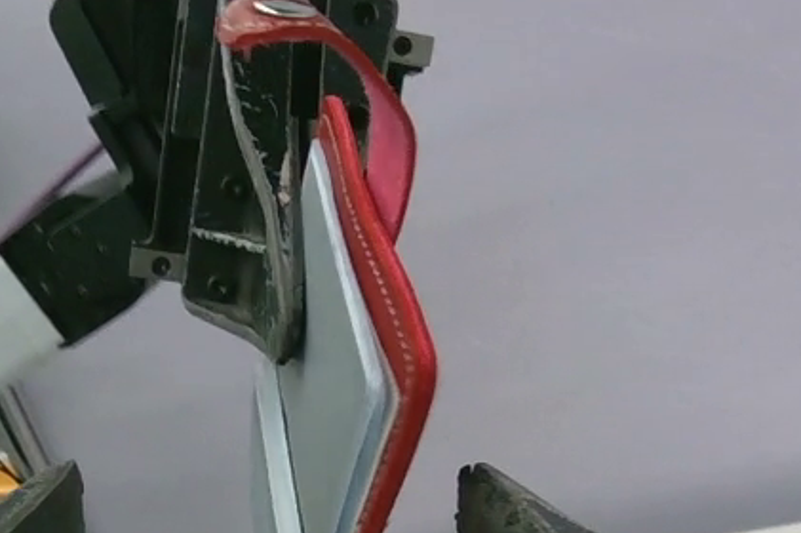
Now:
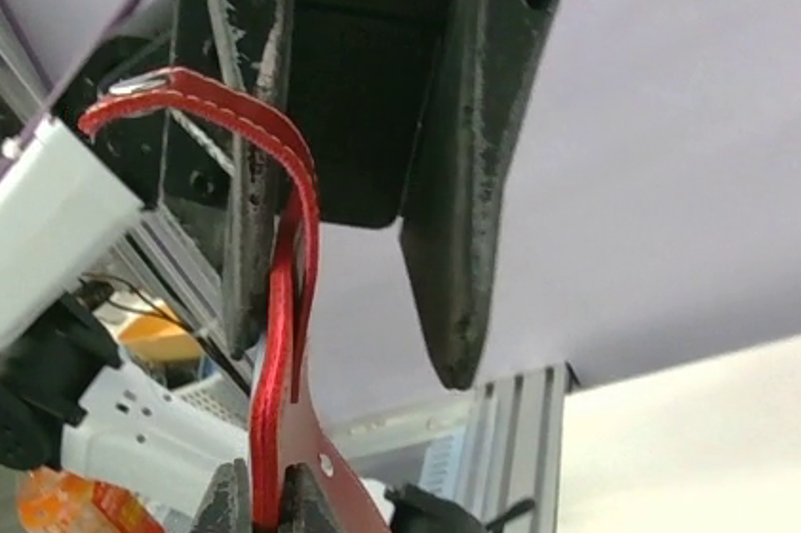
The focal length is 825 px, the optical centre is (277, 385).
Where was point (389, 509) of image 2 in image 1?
out of view
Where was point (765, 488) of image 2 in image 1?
out of view
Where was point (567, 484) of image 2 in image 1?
out of view
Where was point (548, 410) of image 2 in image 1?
out of view
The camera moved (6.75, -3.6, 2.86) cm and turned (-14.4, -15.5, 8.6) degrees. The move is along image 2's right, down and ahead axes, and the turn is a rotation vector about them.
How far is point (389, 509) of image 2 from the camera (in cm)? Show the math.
Same point in image 1: out of view, so can't triangulate
Depth: about 49.1 cm
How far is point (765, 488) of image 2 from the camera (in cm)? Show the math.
Same point in image 1: out of view, so can't triangulate
Depth: about 53.6 cm
